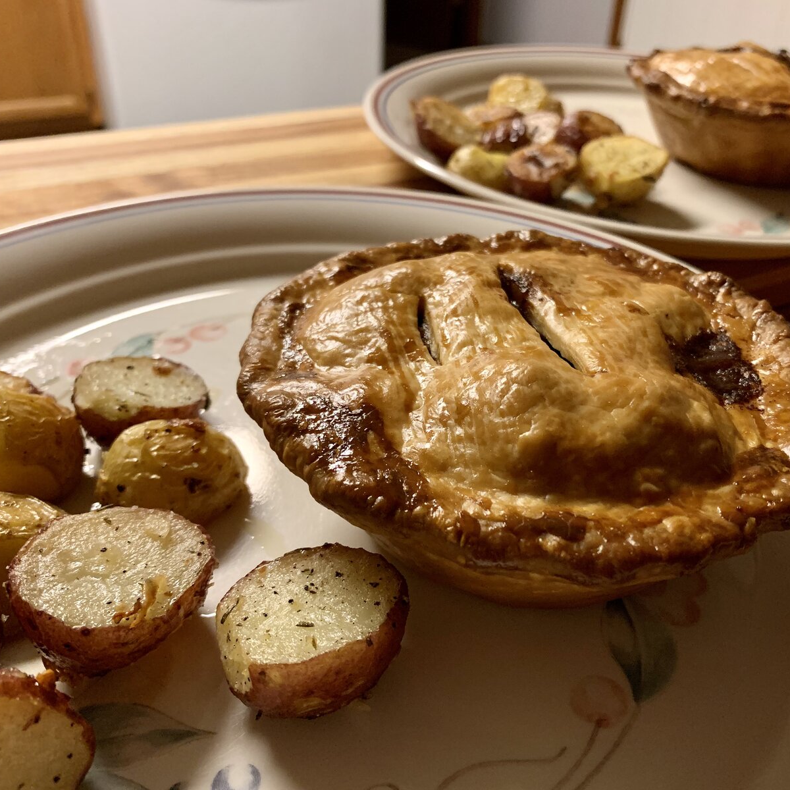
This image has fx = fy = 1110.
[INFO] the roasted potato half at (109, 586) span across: 4 centimeters.
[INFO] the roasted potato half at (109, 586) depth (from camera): 24 centimeters.
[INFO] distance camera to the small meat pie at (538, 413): 25 centimeters.
